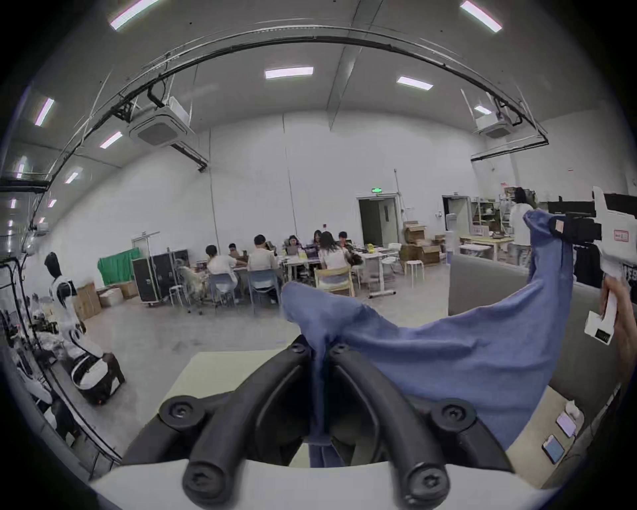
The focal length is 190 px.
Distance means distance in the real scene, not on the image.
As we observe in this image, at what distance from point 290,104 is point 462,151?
7.833 meters

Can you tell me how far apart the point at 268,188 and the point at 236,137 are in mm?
2271

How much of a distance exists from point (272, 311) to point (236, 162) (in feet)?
16.425

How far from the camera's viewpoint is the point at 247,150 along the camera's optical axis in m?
5.346

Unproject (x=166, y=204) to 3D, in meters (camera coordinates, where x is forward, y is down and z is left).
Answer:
(5.183, -1.868, 5.478)

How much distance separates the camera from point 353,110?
554.0cm

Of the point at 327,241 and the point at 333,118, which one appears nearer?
the point at 327,241

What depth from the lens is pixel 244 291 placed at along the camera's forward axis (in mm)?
3697

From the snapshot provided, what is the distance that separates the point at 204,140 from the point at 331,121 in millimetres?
4472

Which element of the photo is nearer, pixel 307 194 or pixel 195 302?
pixel 195 302

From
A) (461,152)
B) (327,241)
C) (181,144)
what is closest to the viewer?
(327,241)

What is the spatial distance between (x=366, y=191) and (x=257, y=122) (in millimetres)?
4514

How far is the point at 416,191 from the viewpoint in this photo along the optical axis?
244.61 inches

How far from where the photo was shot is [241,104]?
4.279 m

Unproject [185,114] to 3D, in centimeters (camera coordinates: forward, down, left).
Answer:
(208.7, -243.5, 229.0)

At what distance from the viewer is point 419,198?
626.2cm

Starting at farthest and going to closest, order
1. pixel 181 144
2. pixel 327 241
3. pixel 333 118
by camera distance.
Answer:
pixel 333 118, pixel 181 144, pixel 327 241

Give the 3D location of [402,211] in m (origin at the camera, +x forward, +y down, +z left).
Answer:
(6.241, -1.591, -3.018)

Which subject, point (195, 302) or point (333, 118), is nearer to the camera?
point (195, 302)

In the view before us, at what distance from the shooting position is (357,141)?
225.29 inches

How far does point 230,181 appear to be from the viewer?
541.8 centimetres

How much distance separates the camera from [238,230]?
18.566ft

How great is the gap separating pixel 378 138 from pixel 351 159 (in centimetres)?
142.3
